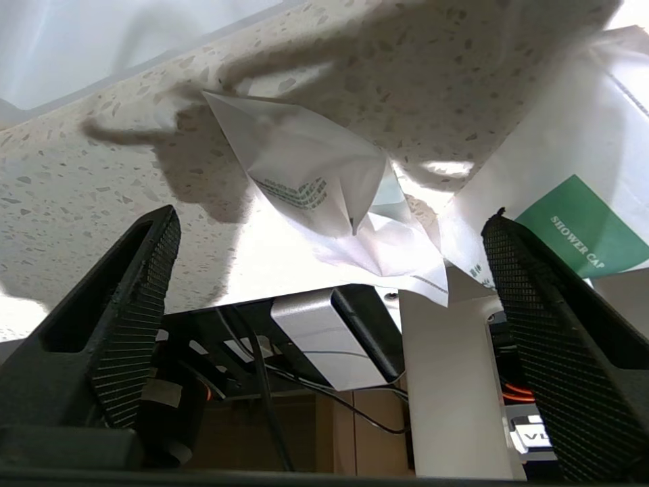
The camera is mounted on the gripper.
Along the viewing direction, how far away is the spot at pixel column 159, row 30?
12.4 centimetres
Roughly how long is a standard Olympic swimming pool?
An Olympic swimming pool is 50 metres long.
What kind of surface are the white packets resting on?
A pale speckled countertop.
Depth to the spot at pixel column 564, row 166, please.
11.5 centimetres
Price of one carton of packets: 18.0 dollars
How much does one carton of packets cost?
18.0 dollars
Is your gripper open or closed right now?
It's open.
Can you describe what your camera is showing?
Two black gripper fingers are held above a pale speckled surface with a crumpled white packet and a white and green shower cap packet on it, and there are cables and equipment beyond its edge.
